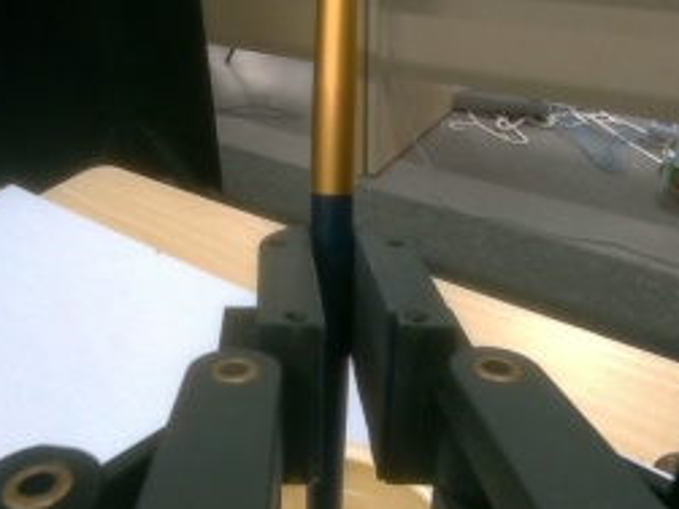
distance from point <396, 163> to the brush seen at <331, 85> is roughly 178cm
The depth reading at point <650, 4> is 121cm.
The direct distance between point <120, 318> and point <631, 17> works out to 125cm.
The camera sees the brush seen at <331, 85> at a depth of 9cm.
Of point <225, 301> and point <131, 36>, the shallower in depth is point <225, 301>.
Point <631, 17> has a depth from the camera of 124cm.
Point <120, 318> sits 37cm from the camera.
